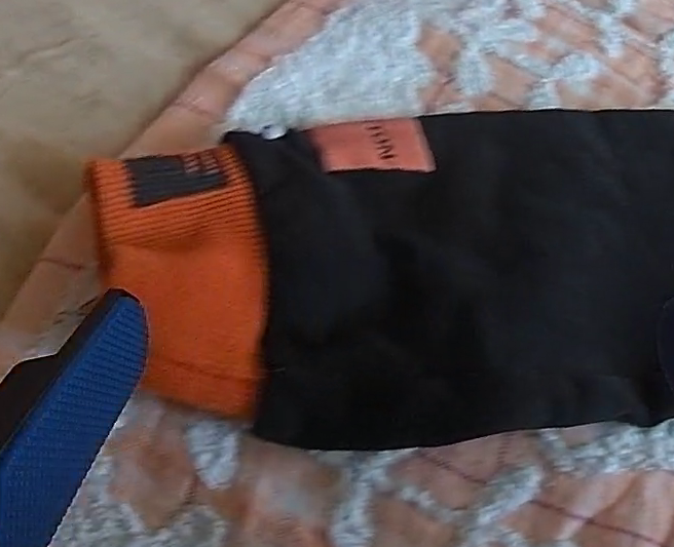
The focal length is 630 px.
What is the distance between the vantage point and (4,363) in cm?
17.0

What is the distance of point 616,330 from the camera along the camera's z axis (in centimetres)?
19.1

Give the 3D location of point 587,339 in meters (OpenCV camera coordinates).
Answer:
(0.077, 0.023, 0.187)

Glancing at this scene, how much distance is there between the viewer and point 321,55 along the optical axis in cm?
24.3

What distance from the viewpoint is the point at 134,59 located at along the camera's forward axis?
23.4 centimetres

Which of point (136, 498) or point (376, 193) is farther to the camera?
point (376, 193)

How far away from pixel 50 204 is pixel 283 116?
3.56 inches

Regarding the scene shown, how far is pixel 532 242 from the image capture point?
8.10 inches

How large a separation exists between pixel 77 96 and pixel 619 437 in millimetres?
223

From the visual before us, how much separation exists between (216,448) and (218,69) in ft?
0.467

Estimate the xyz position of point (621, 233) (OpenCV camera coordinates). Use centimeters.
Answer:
(10.3, -1.1, 21.4)

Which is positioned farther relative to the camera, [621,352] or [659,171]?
[659,171]

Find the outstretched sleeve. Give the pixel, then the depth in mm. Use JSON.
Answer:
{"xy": [503, 272], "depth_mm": 196}

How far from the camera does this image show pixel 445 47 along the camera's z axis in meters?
0.256

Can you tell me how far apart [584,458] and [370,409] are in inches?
2.65

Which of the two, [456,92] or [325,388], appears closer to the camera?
[325,388]

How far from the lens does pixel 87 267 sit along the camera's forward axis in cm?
18.5

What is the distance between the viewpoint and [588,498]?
6.77 inches
